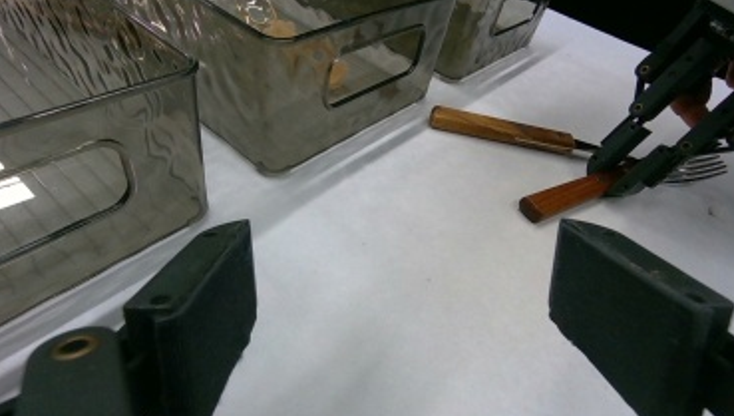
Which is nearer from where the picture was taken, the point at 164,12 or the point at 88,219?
the point at 88,219

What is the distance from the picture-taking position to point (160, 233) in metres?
0.19

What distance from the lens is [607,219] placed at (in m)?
0.26

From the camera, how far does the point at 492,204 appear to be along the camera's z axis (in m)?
0.25

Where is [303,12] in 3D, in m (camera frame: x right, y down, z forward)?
(-0.054, -0.165, 0.367)

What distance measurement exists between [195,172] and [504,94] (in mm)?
259

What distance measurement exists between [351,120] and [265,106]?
6.5 cm

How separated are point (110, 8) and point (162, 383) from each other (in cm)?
17.7

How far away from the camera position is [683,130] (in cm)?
35.5

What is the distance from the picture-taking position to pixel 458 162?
0.897 ft

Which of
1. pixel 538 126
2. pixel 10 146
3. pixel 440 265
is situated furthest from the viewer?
pixel 538 126

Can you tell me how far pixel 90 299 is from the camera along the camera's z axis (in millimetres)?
167

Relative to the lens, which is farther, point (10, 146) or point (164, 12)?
point (164, 12)

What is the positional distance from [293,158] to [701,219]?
0.26 metres

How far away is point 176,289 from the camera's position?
6.9 centimetres

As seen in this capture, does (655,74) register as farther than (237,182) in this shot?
Yes

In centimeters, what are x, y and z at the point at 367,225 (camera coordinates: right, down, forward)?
(0.0, 0.9, 22.1)

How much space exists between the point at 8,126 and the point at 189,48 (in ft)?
0.39

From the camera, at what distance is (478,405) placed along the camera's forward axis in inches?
6.46

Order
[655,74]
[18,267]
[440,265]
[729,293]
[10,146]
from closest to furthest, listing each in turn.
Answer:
1. [10,146]
2. [18,267]
3. [440,265]
4. [729,293]
5. [655,74]

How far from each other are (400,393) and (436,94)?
231 millimetres

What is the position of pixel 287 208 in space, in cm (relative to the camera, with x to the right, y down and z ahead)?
(-4.0, 0.0, 22.0)

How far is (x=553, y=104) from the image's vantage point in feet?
1.15
